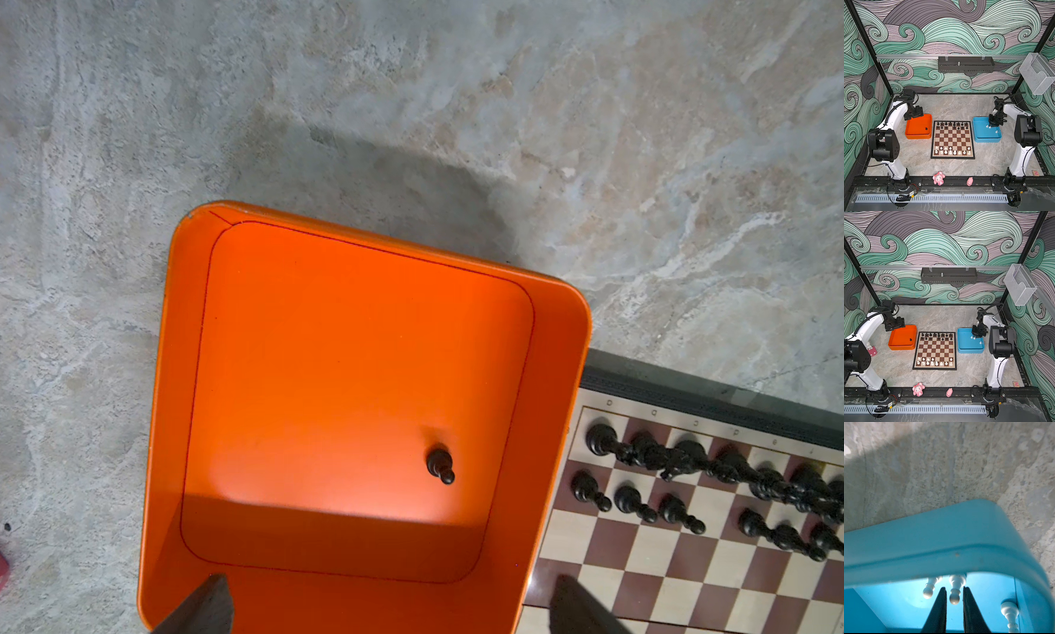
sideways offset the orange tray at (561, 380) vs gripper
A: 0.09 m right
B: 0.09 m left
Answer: A
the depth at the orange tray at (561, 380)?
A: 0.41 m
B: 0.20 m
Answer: B
